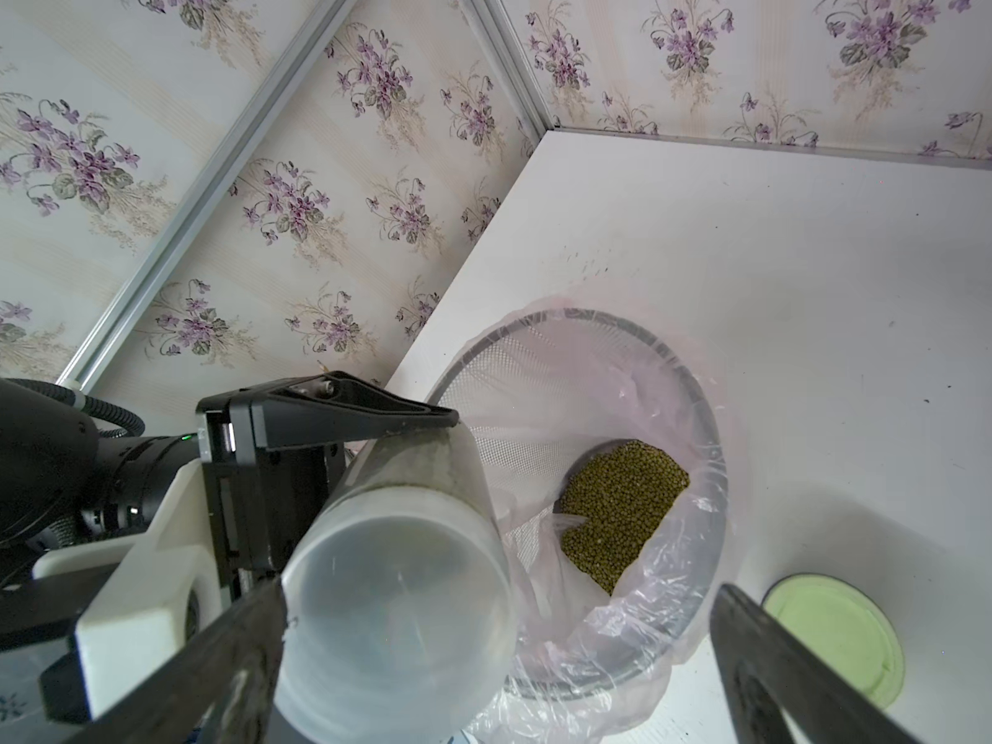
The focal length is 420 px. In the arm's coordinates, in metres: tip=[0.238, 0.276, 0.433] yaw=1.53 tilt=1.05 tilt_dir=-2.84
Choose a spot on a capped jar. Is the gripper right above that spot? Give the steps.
Capped jar: pixel (402, 580)
Where the gripper would land: (651, 610)
Error right in the image ~ -0.026 m
Error up in the image ~ 0.005 m
Image right, in the arm's axes = (cos(yaw), sin(yaw)) = (cos(1.53), sin(1.53)) = (0.041, 0.999)
Image up, in the arm's axes = (-sin(yaw), cos(yaw)) = (-0.999, 0.041)
Move = error right * image right + error up * image up = -0.026 * (0.041, 0.999) + 0.005 * (-0.999, 0.041) = (-0.006, -0.026) m
Goal = tip + move = (0.238, 0.276) + (-0.006, -0.026) = (0.232, 0.250) m
Length of the move = sqrt((-0.006)**2 + (-0.026)**2) = 0.027 m
Lined up (within 0.02 m)? 0.027 >= 0.02, so no
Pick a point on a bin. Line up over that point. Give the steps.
Bin: pixel (570, 314)
Where the gripper would land: (651, 610)
Error right in the image ~ -0.025 m
Error up in the image ~ 0.175 m
Image right, in the arm's axes = (cos(yaw), sin(yaw)) = (cos(1.53), sin(1.53)) = (0.041, 0.999)
Image up, in the arm's axes = (-sin(yaw), cos(yaw)) = (-0.999, 0.041)
Move = error right * image right + error up * image up = -0.025 * (0.041, 0.999) + 0.175 * (-0.999, 0.041) = (-0.176, -0.018) m
Goal = tip + move = (0.238, 0.276) + (-0.176, -0.018) = (0.062, 0.258) m
Length of the move = sqrt((-0.176)**2 + (-0.018)**2) = 0.177 m
Lined up already (within 0.02 m)? 0.177 >= 0.02, so no
